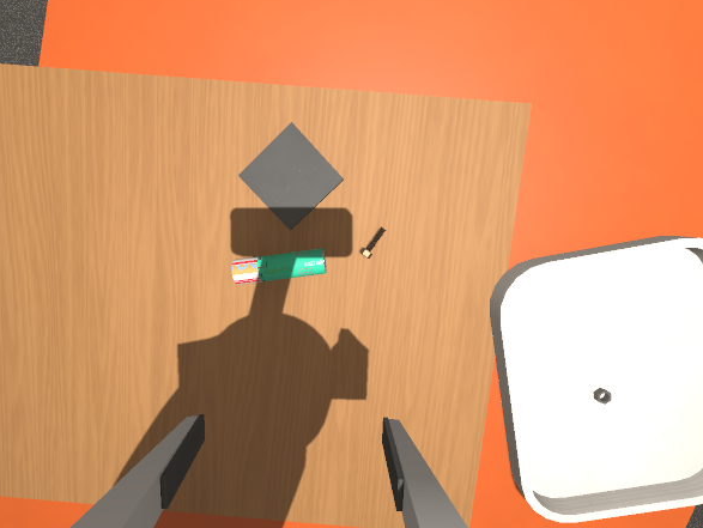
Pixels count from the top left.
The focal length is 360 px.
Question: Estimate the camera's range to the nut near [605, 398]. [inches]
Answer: 11.1 in

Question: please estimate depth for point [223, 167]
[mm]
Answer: 258 mm

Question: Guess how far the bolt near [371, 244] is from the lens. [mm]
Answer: 262 mm

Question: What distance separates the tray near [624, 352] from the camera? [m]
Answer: 0.280 m

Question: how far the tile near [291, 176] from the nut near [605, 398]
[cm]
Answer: 28.6 cm

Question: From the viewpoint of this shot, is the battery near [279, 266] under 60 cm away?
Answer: yep

